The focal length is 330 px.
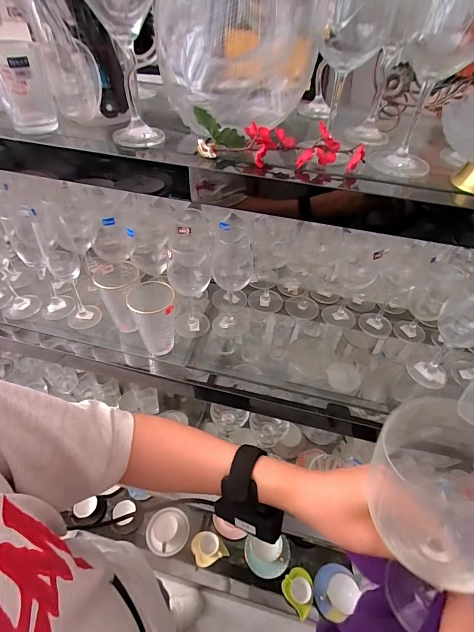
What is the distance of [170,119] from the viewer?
512mm

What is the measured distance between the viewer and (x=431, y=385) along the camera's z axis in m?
0.609

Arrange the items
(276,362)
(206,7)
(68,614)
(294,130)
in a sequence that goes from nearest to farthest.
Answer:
(68,614) → (206,7) → (294,130) → (276,362)

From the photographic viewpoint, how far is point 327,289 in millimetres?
788

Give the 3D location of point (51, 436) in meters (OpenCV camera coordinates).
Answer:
(-0.155, 0.100, 0.277)

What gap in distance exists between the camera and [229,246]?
2.398ft

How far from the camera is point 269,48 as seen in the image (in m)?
0.454

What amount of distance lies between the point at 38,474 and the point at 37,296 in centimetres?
56.9

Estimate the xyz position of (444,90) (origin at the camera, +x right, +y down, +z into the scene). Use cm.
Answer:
(31.8, -34.5, 51.1)

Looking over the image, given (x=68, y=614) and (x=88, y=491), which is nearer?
(x=68, y=614)

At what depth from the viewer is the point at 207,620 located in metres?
1.988

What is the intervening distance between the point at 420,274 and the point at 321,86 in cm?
39.8

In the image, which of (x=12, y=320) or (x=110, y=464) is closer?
(x=110, y=464)

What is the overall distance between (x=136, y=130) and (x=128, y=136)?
1.5 centimetres

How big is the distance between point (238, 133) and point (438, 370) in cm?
54.4

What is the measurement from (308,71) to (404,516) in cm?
54.4

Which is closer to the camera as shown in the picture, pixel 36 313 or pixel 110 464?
pixel 110 464

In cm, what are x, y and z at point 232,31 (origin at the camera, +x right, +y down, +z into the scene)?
(-0.6, -40.8, 47.8)

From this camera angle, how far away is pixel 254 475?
315mm

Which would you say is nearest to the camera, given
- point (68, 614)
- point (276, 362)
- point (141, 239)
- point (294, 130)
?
point (68, 614)

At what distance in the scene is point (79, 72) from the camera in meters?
0.491

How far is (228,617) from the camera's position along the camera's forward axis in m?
1.991

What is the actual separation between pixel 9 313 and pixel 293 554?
1.551 m
